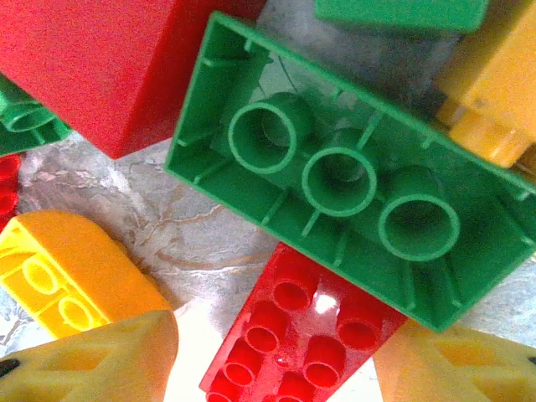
do i go right to grab the green brick located at x=352, y=193? Answer yes or no.
=> yes
For alignment with the green brick located at x=352, y=193, how much vertical motion in the tool frame does the gripper need? Use inches.
=> up by 1.8 inches
In a straight line, how far is the red brick located at x=293, y=343 from the fingertips? Use inches.
=> roughly 0.6 inches
